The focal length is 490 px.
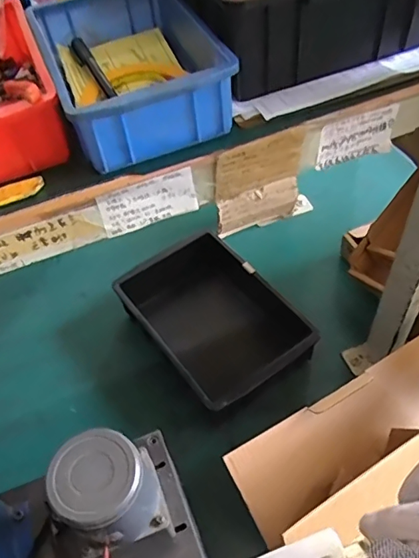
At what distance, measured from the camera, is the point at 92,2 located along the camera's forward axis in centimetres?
48.4

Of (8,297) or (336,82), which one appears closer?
(336,82)

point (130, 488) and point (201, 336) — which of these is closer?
point (130, 488)

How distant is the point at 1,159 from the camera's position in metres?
0.395

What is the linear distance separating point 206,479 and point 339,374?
0.263 meters

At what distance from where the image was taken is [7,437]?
0.751 meters

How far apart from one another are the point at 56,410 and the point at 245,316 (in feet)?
1.110

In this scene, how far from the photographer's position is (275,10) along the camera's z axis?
386 mm

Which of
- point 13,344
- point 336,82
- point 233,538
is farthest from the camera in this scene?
point 13,344

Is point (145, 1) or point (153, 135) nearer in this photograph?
point (153, 135)

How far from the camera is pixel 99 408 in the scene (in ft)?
2.499

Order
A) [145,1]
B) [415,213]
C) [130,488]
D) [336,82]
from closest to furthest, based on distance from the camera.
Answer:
[130,488]
[336,82]
[145,1]
[415,213]

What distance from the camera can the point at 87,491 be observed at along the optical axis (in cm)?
37.4

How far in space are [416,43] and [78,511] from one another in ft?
1.608

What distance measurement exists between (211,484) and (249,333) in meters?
0.238

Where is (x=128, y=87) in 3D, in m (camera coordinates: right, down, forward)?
(-0.073, -0.170, 0.457)

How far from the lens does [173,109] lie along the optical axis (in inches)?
15.12

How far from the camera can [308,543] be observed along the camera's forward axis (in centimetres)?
33.9

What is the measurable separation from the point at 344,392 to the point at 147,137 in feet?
1.250

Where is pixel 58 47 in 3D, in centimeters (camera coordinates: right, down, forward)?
(-14.1, -21.5, 48.1)

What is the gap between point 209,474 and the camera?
2.273 feet

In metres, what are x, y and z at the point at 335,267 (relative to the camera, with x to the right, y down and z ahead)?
(0.228, -0.020, 0.896)

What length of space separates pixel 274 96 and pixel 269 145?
0.138 feet
